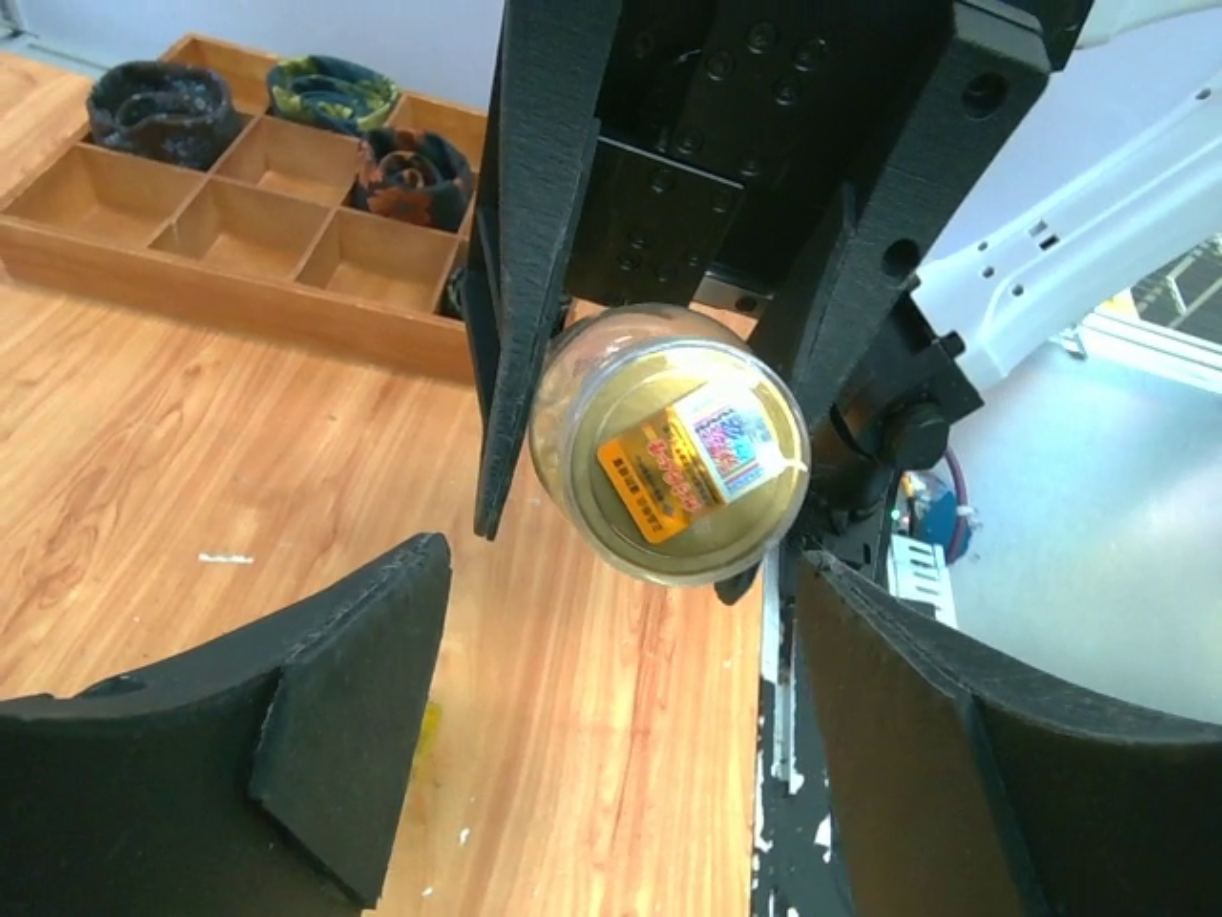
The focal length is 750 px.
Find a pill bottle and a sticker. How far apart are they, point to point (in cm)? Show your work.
Pill bottle: at (669, 440), depth ≈ 11.4 cm
Sticker: at (707, 449), depth ≈ 11.4 cm
Offset in the image plane ≈ 0.6 cm
Depth offset = 11.4 - 11.4 = 0.0 cm
Distance = √(offset in the image plane² + depth offset²) = √(0.6² + 0.0²) = 0.6 cm
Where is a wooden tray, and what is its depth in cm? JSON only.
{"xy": [252, 247], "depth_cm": 51.5}
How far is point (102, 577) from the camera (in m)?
0.365
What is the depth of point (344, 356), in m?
0.484
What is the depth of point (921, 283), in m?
0.401
